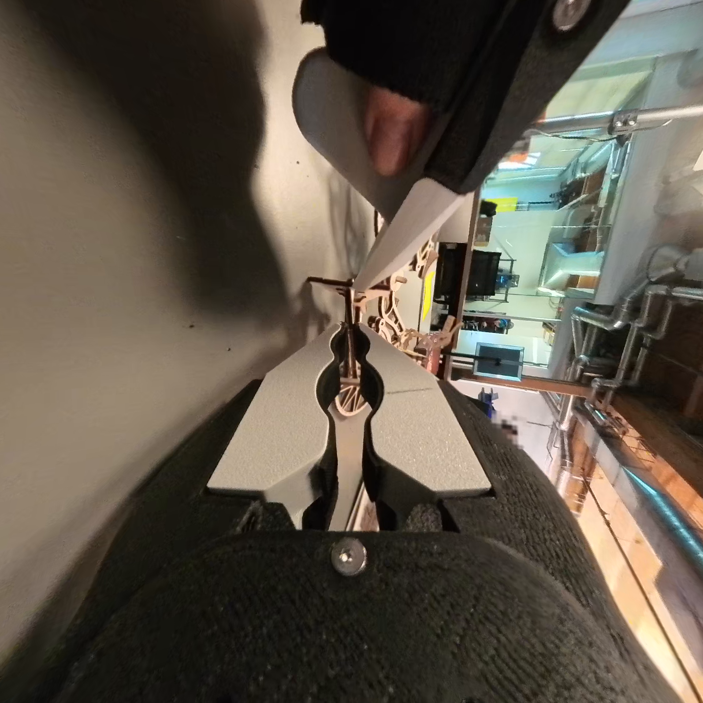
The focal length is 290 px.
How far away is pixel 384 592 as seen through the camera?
0.151 feet

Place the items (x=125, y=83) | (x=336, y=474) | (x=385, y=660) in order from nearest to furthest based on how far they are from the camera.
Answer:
1. (x=385, y=660)
2. (x=125, y=83)
3. (x=336, y=474)

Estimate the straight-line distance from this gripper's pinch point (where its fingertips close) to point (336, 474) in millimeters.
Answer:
119

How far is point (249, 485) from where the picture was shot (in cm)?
6.5

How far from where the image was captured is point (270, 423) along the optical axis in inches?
3.17

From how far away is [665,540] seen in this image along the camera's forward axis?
252.9 cm

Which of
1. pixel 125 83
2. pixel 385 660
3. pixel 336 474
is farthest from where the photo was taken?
pixel 336 474

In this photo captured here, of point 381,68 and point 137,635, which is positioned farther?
point 381,68

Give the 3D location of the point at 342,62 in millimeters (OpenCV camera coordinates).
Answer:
(-2, -69, 70)

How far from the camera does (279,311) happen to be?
4.86 inches

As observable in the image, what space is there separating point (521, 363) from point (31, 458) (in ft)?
7.614

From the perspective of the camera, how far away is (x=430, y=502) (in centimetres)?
6.3

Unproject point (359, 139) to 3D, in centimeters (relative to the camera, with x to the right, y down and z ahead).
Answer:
(0.2, -6.5, 9.0)

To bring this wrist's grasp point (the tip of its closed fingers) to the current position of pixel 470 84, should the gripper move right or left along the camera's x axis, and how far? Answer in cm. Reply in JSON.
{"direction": "right", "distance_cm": 2.8}

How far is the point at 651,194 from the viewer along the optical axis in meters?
3.632

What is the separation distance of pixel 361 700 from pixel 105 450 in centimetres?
6.9

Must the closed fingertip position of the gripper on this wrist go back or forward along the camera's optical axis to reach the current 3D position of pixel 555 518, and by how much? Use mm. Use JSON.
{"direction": "back", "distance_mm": 94}

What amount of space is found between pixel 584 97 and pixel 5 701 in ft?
21.536

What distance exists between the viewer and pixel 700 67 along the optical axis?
3047 mm

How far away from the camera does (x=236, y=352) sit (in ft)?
0.339

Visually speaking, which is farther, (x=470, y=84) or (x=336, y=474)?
(x=336, y=474)

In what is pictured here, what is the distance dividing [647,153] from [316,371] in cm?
552.3

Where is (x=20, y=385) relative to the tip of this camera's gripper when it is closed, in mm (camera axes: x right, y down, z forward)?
(-59, 20, -100)

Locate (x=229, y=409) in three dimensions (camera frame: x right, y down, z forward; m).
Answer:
(-0.035, 0.017, 0.086)

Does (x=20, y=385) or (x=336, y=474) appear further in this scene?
(x=336, y=474)

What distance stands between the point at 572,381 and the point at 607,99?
13.548 feet
